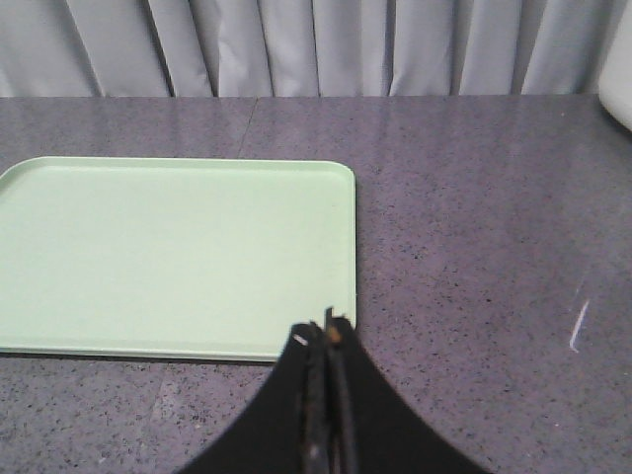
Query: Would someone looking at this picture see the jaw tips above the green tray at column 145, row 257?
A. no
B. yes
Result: A
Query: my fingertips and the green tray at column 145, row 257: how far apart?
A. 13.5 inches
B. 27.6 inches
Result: A
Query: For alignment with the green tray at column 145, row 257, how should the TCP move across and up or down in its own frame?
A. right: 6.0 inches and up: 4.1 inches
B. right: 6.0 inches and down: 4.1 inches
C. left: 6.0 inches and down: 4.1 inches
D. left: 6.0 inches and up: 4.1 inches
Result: C
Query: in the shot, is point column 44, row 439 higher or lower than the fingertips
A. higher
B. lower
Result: B
